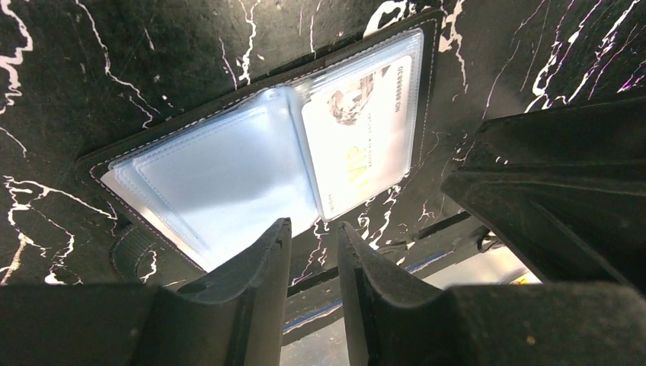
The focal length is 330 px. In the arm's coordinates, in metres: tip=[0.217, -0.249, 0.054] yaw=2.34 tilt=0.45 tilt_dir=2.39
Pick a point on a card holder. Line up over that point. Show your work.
Card holder: at (290, 150)
Where the gripper would land: (289, 186)
Offset right in the picture ≈ 0.002 m
Offset up in the picture ≈ 0.023 m
Picture right, in the arm's axes = (cos(yaw), sin(yaw)) = (cos(2.34), sin(2.34)) = (-0.696, 0.718)
Picture up, in the arm's axes = (-sin(yaw), cos(yaw)) = (-0.718, -0.696)
Move = offset right · picture right + offset up · picture up = 0.002 · (-0.696, 0.718) + 0.023 · (-0.718, -0.696) = (-0.018, -0.015) m
Target = tip + move = (0.217, -0.249) + (-0.018, -0.015) = (0.199, -0.264) m
Length of the move = √((-0.018)² + (-0.015)²) = 0.023 m
Lined up before moving (within 0.02 m)? 0.023 ≥ 0.02, so no
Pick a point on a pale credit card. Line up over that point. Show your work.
Pale credit card: at (357, 129)
Where the gripper would land: (289, 186)
Offset right in the picture ≈ 0.035 m
Offset up in the picture ≈ 0.025 m
Picture right, in the arm's axes = (cos(yaw), sin(yaw)) = (cos(2.34), sin(2.34)) = (-0.696, 0.718)
Picture up, in the arm's axes = (-sin(yaw), cos(yaw)) = (-0.718, -0.696)
Move = offset right · picture right + offset up · picture up = 0.035 · (-0.696, 0.718) + 0.025 · (-0.718, -0.696) = (-0.042, 0.008) m
Target = tip + move = (0.217, -0.249) + (-0.042, 0.008) = (0.175, -0.241) m
Length of the move = √((-0.042)² + 0.008²) = 0.043 m
Lined up before moving (within 0.02 m)? 0.043 ≥ 0.02, so no
